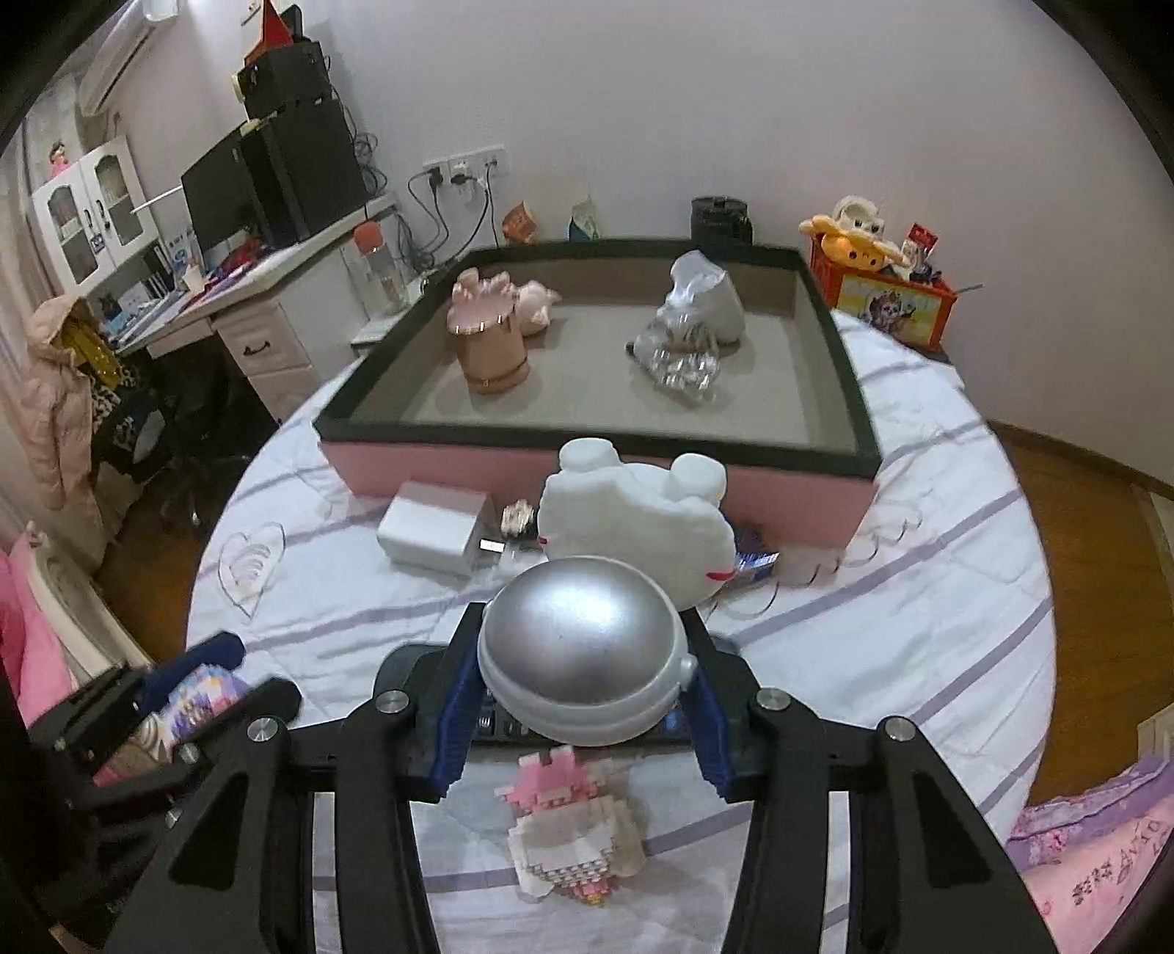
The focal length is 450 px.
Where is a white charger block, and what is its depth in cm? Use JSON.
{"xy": [434, 528], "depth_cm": 20.7}
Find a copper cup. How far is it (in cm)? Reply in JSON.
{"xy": [483, 326], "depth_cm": 25.8}
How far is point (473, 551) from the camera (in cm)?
20.7
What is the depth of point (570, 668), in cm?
8.0
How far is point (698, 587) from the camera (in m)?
0.098
